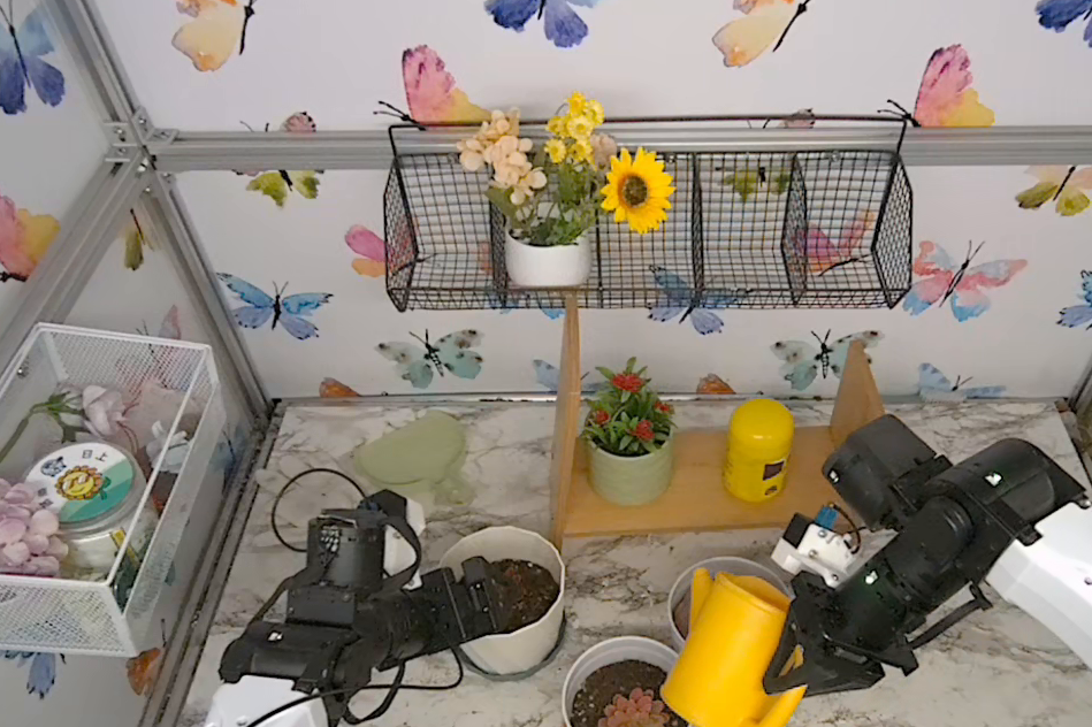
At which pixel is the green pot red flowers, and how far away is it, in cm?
(628, 428), 93.8 cm
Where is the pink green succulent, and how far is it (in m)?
(632, 721), 0.824 m
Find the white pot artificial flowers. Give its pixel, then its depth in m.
(548, 203), 0.957 m
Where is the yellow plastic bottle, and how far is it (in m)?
(761, 431), 0.960 m
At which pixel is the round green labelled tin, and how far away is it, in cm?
(84, 484), 66.6 cm
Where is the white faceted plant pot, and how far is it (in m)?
(525, 571), 0.961 m
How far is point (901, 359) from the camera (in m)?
1.22
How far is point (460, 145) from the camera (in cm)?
86.6
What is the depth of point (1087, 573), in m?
0.49
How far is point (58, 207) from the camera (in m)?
0.87
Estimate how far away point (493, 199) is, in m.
0.88
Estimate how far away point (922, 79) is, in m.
0.92
